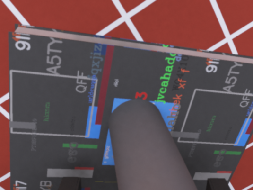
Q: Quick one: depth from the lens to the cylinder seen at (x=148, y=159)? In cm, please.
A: Somewhere near 13.1 centimetres.
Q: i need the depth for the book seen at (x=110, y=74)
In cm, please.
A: The book seen at (x=110, y=74) sits about 16.9 centimetres away.
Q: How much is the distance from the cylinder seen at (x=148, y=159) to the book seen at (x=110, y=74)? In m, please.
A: approx 0.062 metres
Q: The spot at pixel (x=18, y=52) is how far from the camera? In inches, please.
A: Depth: 6.1 inches.
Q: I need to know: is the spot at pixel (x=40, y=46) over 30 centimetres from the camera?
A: No
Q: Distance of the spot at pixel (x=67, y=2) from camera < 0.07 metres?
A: No
